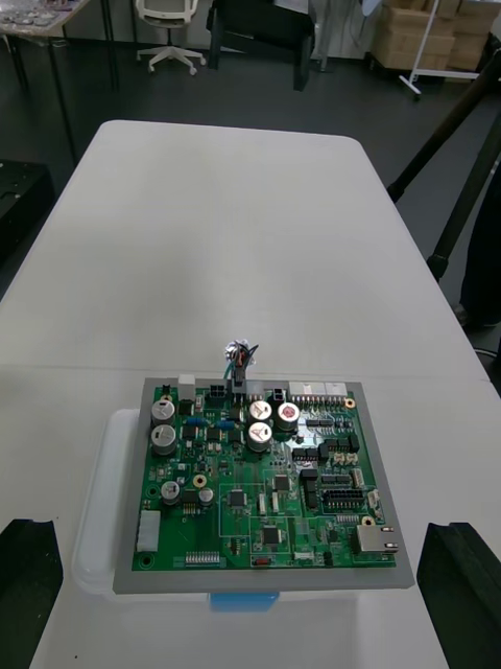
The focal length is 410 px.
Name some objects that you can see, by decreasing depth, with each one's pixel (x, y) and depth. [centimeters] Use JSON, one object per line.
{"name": "cardboard box", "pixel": [466, 61], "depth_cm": 432.0}
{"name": "cardboard box", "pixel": [388, 59], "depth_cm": 429.5}
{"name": "white metal stand", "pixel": [410, 82], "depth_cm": 428.3}
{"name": "cardboard box", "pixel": [471, 44], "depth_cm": 422.8}
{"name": "cardboard box", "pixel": [395, 41], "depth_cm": 418.0}
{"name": "cardboard box", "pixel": [470, 25], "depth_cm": 411.5}
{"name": "cardboard box", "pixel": [407, 21], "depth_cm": 406.2}
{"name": "white office chair", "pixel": [170, 15], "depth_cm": 367.8}
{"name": "black tripod", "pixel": [461, 107], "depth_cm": 103.7}
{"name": "black chair", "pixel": [260, 27], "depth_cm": 46.2}
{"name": "blue plastic clip", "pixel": [259, 602], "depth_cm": 30.0}
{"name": "green circuit board", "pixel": [301, 502], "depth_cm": 29.6}
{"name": "gray flat tray", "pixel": [401, 576], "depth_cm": 26.8}

